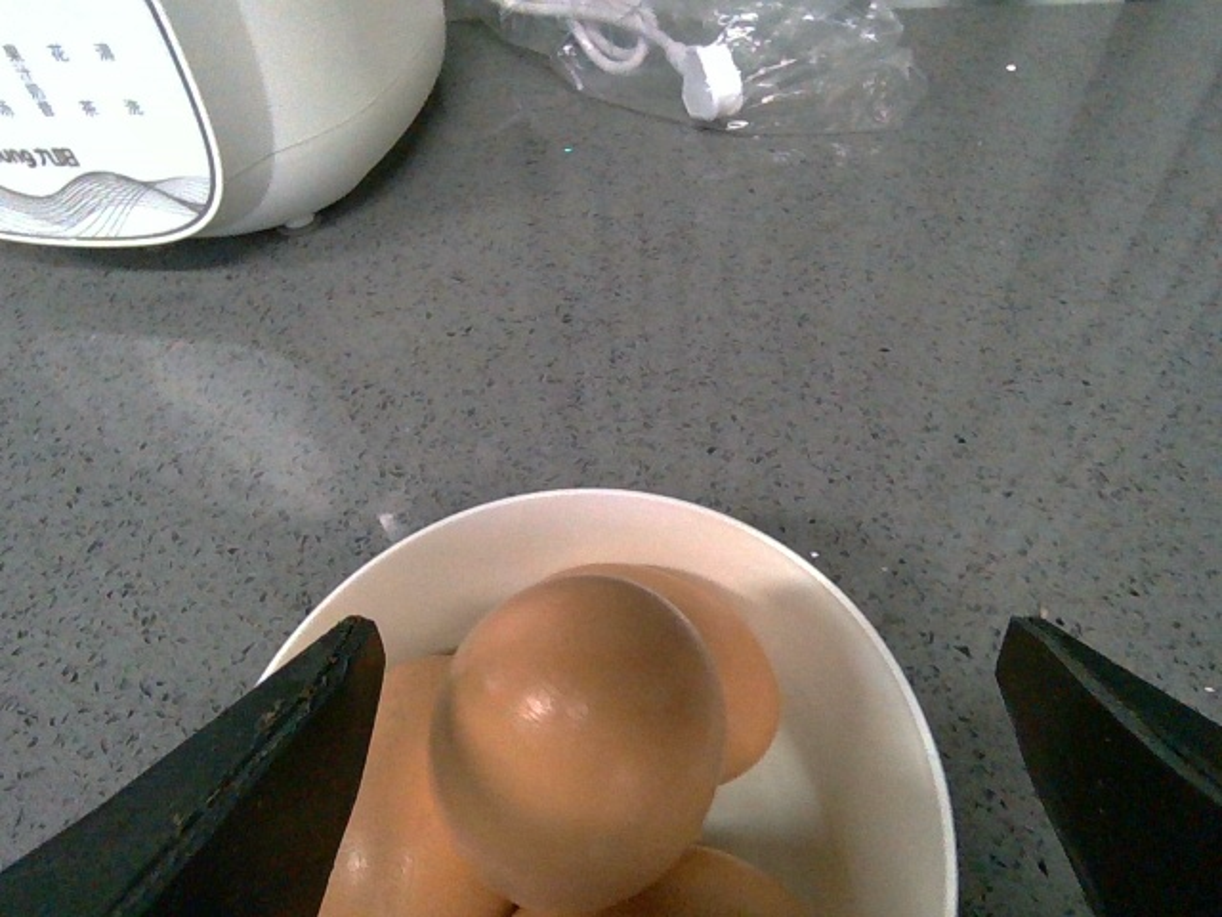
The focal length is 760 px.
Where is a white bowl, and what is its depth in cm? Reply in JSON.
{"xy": [825, 839], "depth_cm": 14.2}
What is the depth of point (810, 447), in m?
0.22
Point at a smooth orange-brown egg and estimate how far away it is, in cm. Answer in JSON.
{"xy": [579, 721], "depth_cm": 8.9}
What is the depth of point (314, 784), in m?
0.09
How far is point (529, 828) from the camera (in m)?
0.09
